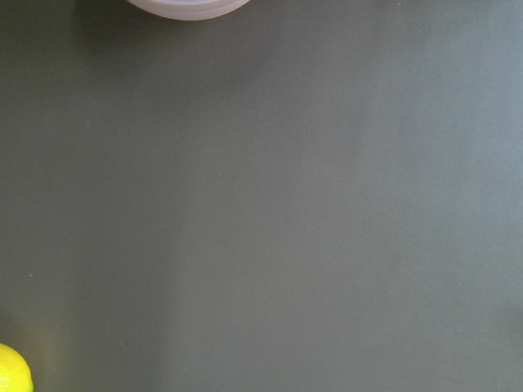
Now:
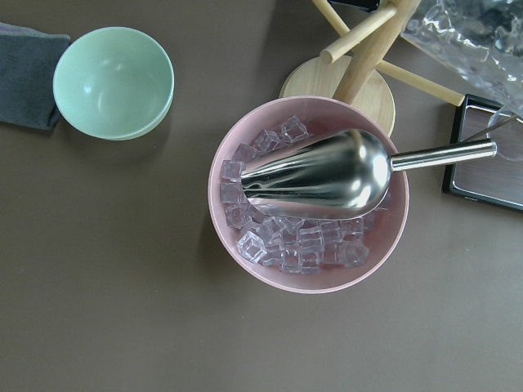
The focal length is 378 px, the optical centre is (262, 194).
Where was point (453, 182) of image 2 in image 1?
out of view
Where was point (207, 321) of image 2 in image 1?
[91, 97]
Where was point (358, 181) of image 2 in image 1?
out of view
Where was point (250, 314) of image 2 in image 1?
[143, 87]
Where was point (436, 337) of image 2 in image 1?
[364, 101]
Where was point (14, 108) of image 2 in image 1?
out of view
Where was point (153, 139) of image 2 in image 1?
out of view
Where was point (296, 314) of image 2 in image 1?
[198, 84]
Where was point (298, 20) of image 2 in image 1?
out of view
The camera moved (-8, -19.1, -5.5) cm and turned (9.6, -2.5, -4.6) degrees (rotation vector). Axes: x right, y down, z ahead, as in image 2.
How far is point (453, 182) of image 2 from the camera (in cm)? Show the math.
Match in image 1: out of view, so can't triangulate
Depth by eye ≈ 46.5 cm
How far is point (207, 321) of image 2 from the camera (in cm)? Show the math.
Match in image 1: (91, 97)
Lens distortion: small
With the camera's turn undone = (91, 97) rotated by (-9.6, 2.5, 4.6) degrees = (121, 151)
Parallax in y = 151 − 321 = -170 px
Pixels from centre = 151 − 194 = -43 px
Depth = (focal length × move down − pixels from centre × move ahead) ÷ parallax = (378 × (-19.1) − (-43) × (-5.5)) ÷ (-170) = (-7219.8 − 236.5) ÷ (-170) = -7456.3 ÷ (-170) = 43.9 cm
